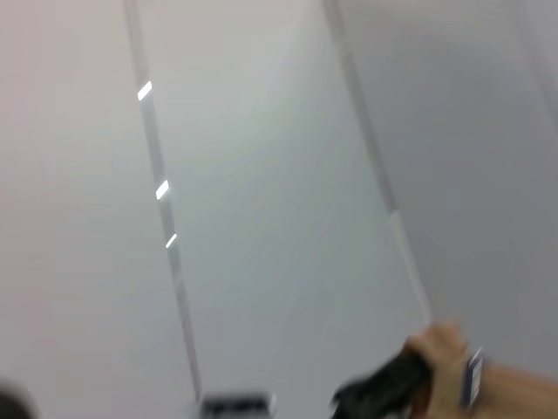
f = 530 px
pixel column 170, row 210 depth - 77.4 cm
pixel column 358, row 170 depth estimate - 90.1 cm
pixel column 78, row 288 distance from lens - 69.6 cm
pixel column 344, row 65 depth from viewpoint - 92.7 cm
